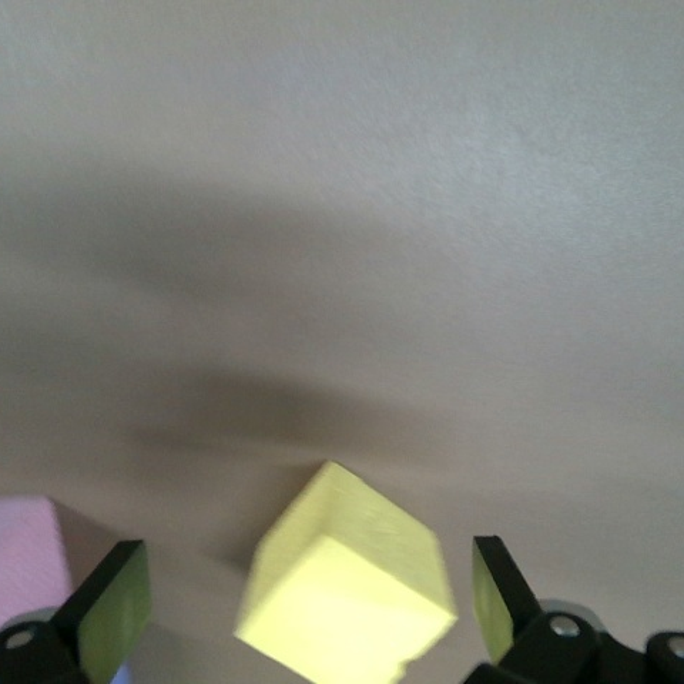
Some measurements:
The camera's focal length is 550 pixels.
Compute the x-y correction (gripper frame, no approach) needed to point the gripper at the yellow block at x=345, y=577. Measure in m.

right 0.010m, down 0.032m

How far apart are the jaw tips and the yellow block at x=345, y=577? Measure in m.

0.050m

